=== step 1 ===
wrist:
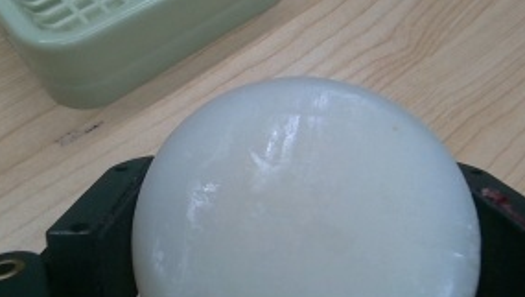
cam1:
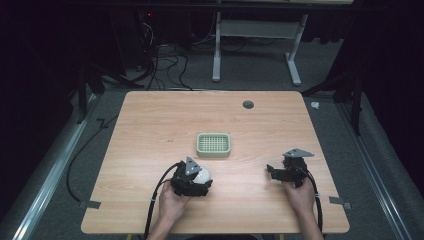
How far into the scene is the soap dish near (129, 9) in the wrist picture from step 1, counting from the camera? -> 14.4 centimeters
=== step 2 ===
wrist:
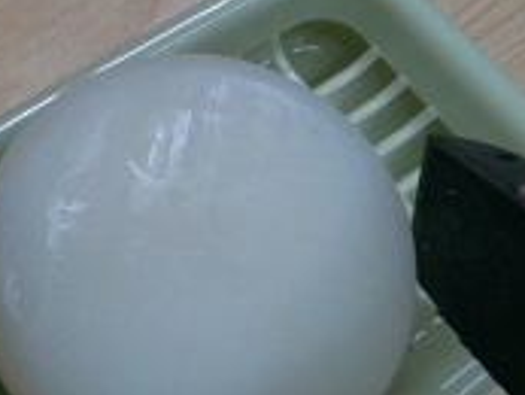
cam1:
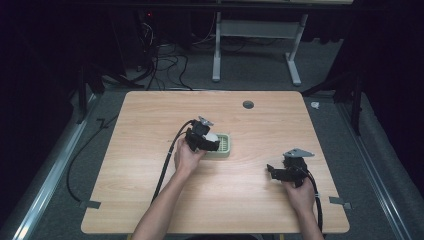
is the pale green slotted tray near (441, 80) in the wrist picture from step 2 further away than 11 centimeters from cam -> yes
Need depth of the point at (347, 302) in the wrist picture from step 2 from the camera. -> 8.4 centimeters
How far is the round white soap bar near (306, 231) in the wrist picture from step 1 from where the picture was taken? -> 6.7 centimeters
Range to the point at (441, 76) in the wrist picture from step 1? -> 17.5 centimeters
